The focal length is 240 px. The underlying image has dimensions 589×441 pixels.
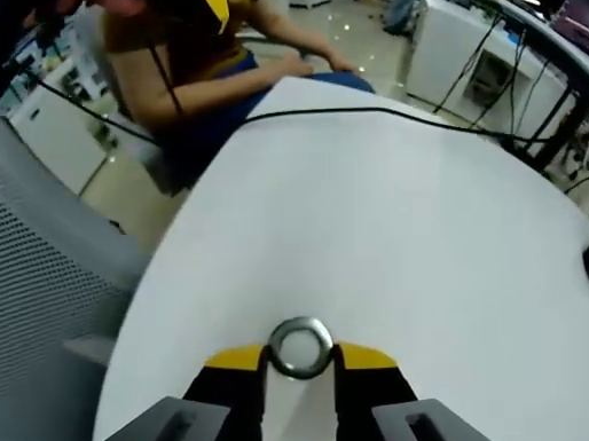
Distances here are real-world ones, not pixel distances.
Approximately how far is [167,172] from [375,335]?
495 millimetres

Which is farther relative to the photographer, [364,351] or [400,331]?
[400,331]

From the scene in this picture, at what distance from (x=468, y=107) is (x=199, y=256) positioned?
2.145m

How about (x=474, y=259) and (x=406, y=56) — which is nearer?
(x=474, y=259)

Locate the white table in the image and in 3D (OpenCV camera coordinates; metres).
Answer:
(398, 223), at (0.069, 0.001, 0.152)

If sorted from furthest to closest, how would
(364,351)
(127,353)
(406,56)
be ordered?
(406,56)
(127,353)
(364,351)

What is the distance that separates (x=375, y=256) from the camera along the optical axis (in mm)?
142

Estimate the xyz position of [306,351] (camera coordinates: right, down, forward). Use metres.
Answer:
(0.007, 0.070, 0.118)

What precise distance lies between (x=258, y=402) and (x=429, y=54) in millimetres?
2015

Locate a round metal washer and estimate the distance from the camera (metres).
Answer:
(298, 347), 0.119 metres

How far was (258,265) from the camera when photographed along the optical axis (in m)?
0.143

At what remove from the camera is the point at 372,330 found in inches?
4.76

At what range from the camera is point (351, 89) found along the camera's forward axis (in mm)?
229

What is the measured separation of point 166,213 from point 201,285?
105.7 cm

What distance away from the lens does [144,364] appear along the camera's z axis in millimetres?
112

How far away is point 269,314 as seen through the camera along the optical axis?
0.421 feet

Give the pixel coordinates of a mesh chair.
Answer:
(21, 258)

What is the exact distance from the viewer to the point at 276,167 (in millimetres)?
179

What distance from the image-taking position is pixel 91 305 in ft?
0.416

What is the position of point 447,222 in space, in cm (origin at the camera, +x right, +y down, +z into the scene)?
(11.1, 0.0, 15.2)
